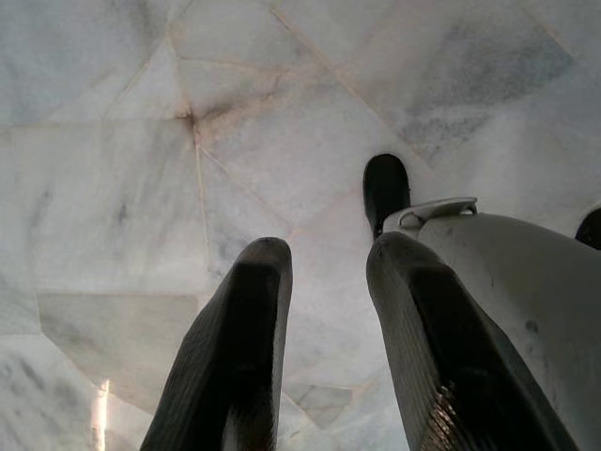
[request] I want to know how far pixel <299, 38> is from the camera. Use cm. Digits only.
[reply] 62.0
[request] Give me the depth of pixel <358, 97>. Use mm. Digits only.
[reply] 621
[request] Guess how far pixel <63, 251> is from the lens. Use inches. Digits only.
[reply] 29.9
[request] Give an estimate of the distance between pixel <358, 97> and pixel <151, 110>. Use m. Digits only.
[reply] 0.361
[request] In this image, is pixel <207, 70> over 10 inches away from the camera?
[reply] Yes
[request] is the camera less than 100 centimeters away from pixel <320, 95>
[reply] Yes
